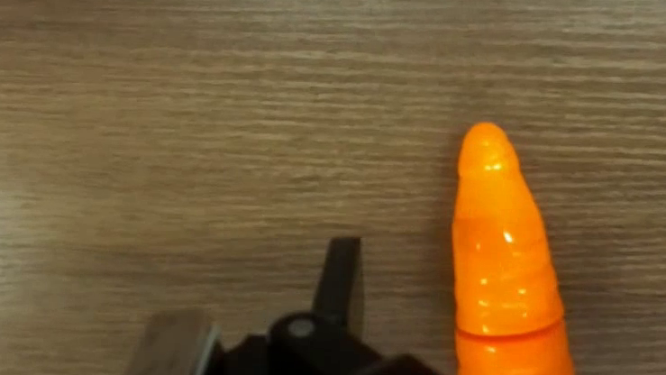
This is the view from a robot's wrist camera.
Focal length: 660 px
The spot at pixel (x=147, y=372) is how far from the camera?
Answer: Close to 107 millimetres.
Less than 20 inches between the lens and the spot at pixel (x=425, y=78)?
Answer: Yep.
